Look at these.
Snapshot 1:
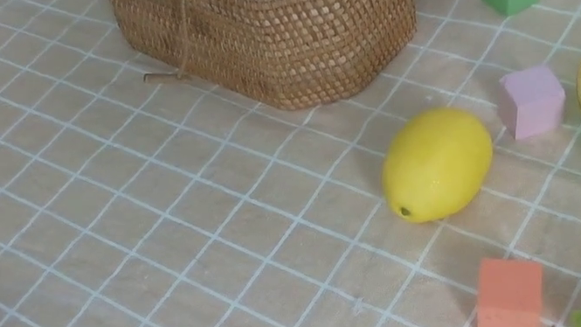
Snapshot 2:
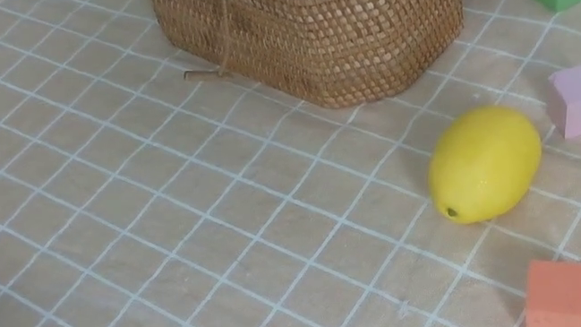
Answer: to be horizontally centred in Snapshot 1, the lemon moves left.
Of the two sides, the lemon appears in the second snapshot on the right.
